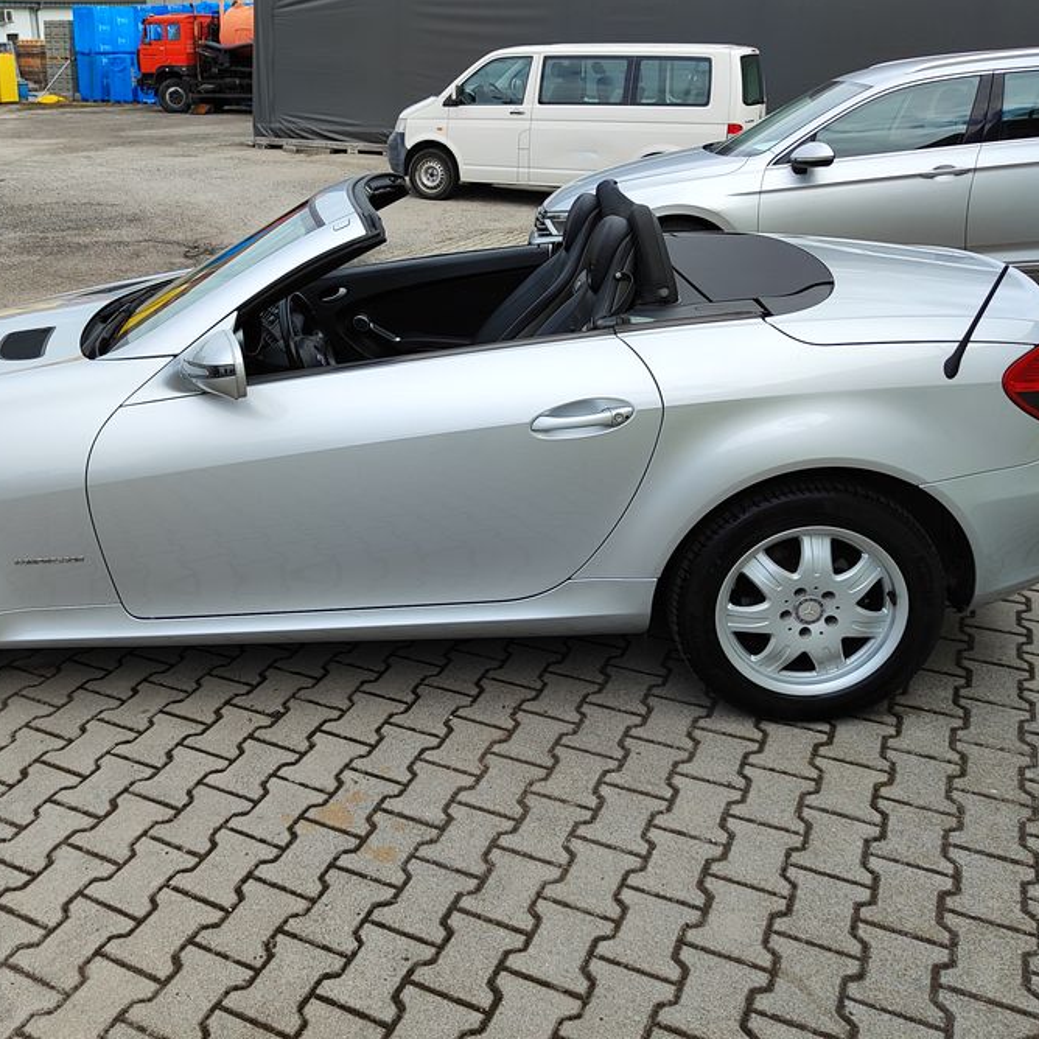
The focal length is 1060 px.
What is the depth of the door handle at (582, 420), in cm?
239.9
